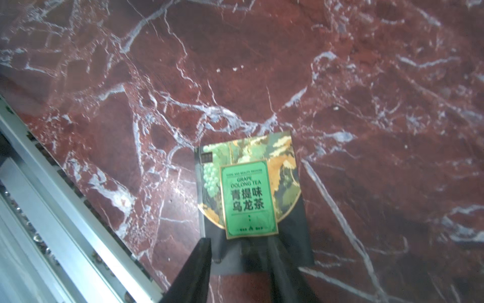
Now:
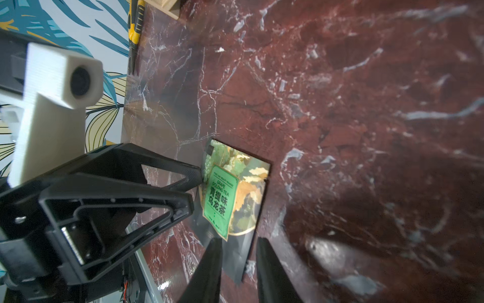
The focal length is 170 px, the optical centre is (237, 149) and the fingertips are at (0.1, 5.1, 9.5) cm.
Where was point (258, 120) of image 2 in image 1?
[305, 20]
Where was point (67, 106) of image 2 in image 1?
out of view
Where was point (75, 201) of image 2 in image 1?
out of view
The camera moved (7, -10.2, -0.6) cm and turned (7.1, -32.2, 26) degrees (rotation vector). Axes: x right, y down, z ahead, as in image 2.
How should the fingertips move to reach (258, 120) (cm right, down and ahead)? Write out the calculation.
Match in image 1: (305, 20)
Lens distortion: small
Without the rotation = (305, 20) rotated by (-7.1, 32.2, -26) degrees = (350, -29)
Shift in y = -29 - 120 = -149 px
Pixels from centre = -29 - 149 = -178 px
Depth = (focal length * move down - pixels from centre * move ahead) / shift = (170 * (-10.2) - (-178) * (-0.6)) / (-149) = (-1734 - 106.8) / (-149) = -1840.8 / (-149) = 12.4 cm
Right of the camera ≈ 1.5 cm
Down from the camera ≈ -1.9 cm
Offset = (right, down, depth) - fingertips = (1.5, -1.9, 12.4) - (0.1, 5.1, 9.5) = (1.4, -7.0, 2.9) cm
Between the fingers? no
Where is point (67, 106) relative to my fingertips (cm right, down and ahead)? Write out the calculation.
Match in image 1: out of view, so can't triangulate
Estimated depth ≈ 11.3 cm
Right of the camera ≈ -11.4 cm
Down from the camera ≈ -2.7 cm
Offset = (right, down, depth) - fingertips = (-11.4, -2.7, 11.3) - (0.1, 5.1, 9.5) = (-11.5, -7.8, 1.8) cm
Between the fingers? no
